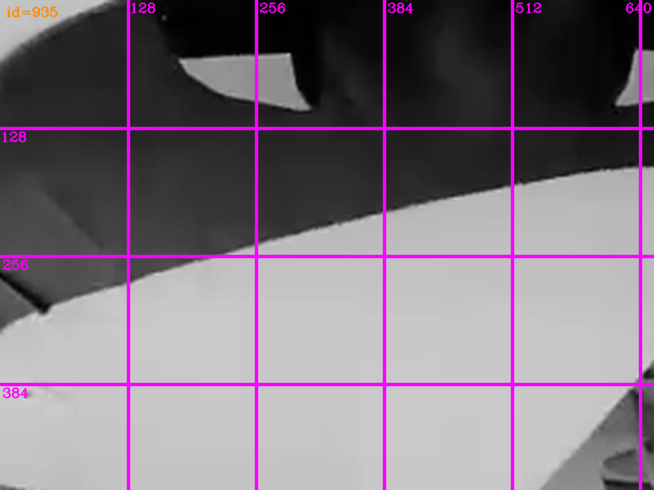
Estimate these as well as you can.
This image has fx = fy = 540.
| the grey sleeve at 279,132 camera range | 173 millimeters. |
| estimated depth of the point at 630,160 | 158 millimeters. |
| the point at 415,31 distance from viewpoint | 138 millimeters. |
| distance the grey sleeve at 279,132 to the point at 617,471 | 1789 millimeters. |
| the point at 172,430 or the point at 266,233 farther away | The point at 172,430. |
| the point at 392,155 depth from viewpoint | 175 millimeters. |
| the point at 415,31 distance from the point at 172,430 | 410 millimeters. |
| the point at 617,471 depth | 1468 millimeters. |
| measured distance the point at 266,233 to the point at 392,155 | 65 millimeters. |
